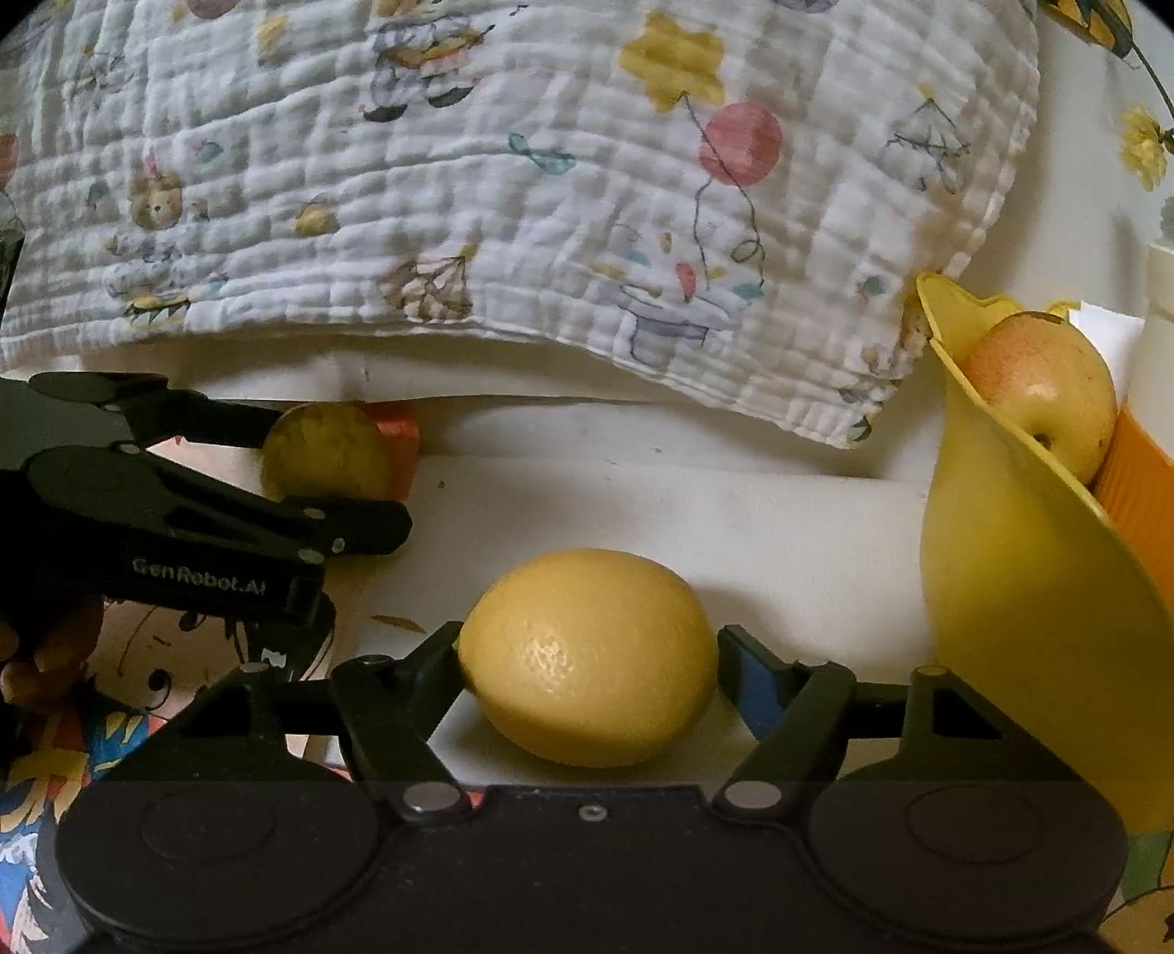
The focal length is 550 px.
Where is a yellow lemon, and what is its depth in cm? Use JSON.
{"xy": [594, 657], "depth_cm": 10.3}
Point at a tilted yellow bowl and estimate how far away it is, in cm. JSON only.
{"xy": [1028, 587], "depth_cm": 9.2}
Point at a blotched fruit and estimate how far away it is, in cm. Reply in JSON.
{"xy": [322, 448], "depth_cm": 17.0}
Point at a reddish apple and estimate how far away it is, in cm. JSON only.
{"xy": [1041, 396], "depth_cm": 10.7}
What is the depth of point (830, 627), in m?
0.169
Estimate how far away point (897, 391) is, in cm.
19.2
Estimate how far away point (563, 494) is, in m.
0.217
